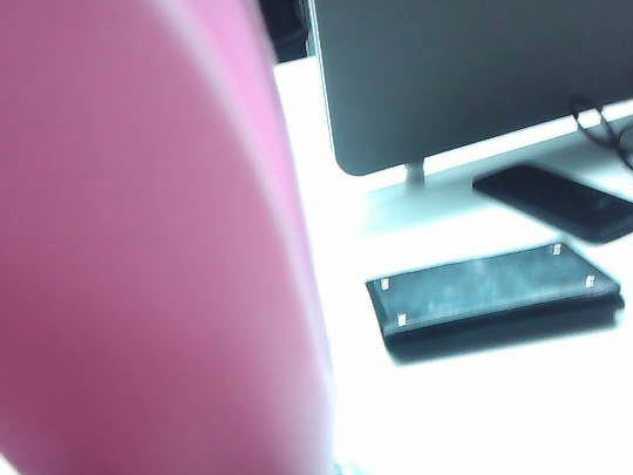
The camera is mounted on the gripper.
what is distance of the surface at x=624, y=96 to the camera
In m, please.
Around 0.716 m.
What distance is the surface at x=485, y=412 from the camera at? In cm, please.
Around 33.7 cm.
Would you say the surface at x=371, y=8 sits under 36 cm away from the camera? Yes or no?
No.
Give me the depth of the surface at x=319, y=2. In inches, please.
Around 20.6 in.
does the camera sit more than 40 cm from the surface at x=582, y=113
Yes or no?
Yes.
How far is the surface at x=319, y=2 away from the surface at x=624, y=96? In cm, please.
Around 44.7 cm.
